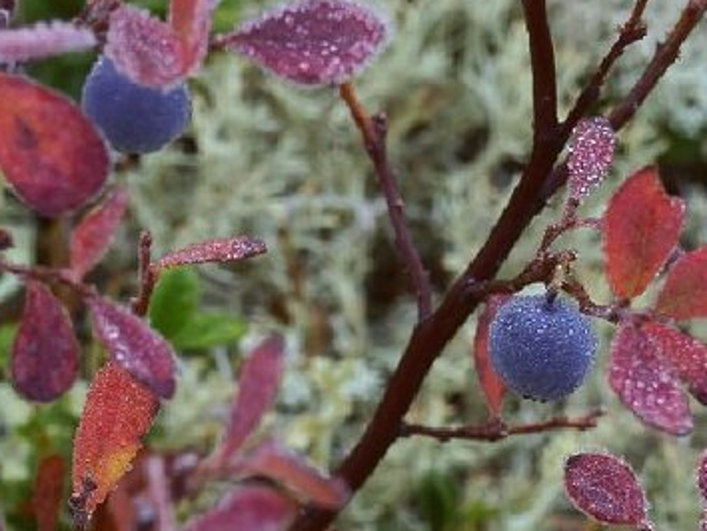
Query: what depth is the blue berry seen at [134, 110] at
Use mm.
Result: About 215 millimeters.
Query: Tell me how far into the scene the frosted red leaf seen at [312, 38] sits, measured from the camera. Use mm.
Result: Looks like 208 millimeters.
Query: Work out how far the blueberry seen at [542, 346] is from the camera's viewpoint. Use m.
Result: 0.237 meters.
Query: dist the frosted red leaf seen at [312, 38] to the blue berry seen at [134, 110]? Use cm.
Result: My estimate is 1.7 centimeters.
